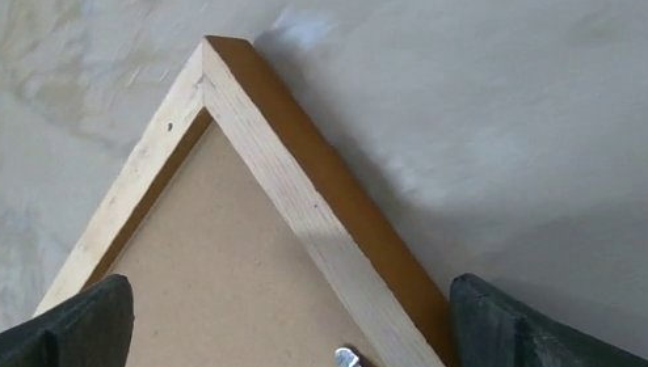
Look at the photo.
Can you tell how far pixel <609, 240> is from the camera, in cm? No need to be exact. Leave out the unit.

13

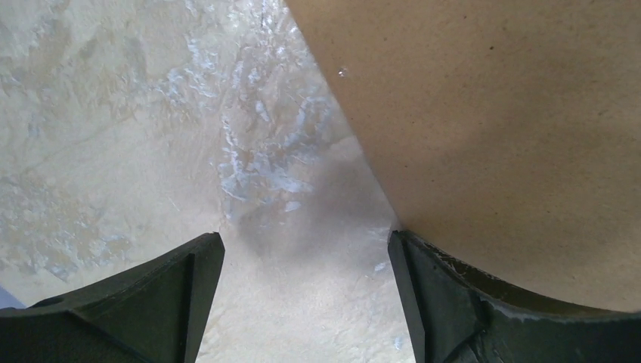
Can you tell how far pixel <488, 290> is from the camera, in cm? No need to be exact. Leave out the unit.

8

